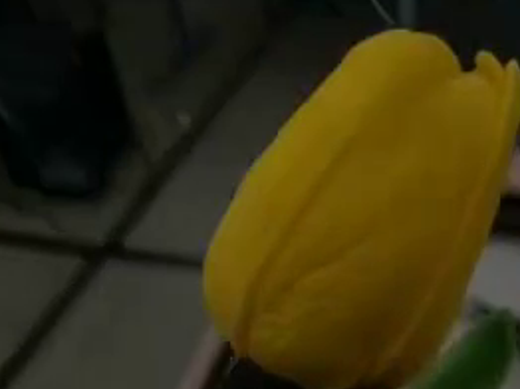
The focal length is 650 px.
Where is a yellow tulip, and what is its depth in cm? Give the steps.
Pixel: (368, 211)
Opposite edges: (294, 381), (430, 34)
Size in the image = √((430 − 294)² + (381 − 34)²) = 373 px
Actual size ≈ 5.2 cm
Distance from the camera = focal length × actual size / size in the image = 650 × 5.2 / 373 = 9.1 cm
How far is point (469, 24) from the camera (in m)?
3.08
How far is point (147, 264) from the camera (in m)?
2.23
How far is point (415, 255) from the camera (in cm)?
8.8
